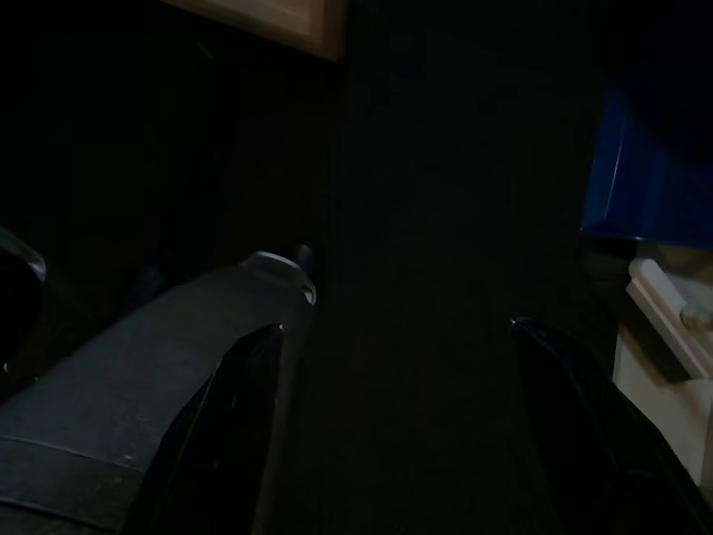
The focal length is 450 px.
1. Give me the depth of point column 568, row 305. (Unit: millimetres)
747 millimeters
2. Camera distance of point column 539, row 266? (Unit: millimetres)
742 millimeters
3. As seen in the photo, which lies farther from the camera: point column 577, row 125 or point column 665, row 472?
Point column 577, row 125
